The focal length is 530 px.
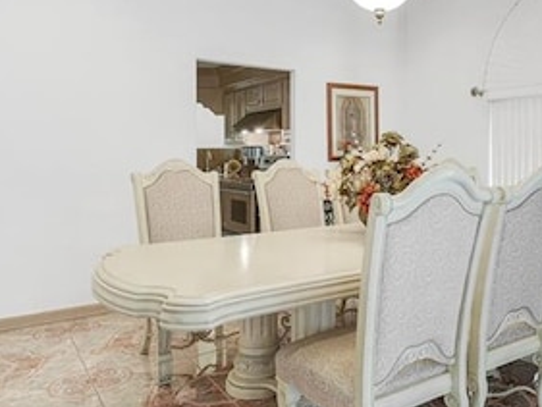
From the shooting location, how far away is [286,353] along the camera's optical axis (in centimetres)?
203

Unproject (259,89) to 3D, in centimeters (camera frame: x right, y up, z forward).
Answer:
(-8, 121, 574)

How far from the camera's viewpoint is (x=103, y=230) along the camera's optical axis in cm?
418

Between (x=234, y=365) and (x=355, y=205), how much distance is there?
1.02 m

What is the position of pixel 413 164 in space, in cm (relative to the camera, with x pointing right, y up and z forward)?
(67, 18, 241)

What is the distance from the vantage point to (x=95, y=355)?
134 inches

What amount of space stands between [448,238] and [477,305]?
15.7 inches

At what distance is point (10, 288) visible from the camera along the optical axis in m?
3.99

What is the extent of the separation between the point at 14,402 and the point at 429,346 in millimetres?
2068

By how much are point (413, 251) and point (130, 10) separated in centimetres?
334

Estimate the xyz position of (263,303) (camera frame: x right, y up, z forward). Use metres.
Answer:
(-0.01, -0.31, 1.79)

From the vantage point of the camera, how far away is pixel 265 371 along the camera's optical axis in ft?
8.82

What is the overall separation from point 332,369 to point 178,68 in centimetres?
311

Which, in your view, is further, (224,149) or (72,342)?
(224,149)

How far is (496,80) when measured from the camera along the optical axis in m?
4.18

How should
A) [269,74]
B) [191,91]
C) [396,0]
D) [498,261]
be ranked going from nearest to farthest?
[498,261]
[396,0]
[191,91]
[269,74]

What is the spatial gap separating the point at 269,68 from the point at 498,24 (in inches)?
79.0

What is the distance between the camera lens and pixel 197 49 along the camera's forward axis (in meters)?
4.36

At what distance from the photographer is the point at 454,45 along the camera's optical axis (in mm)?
4580

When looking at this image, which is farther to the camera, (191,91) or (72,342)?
(191,91)

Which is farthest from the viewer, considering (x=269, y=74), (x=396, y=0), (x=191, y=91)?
(x=269, y=74)

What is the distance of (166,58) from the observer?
428cm

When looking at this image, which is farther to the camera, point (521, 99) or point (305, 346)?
point (521, 99)
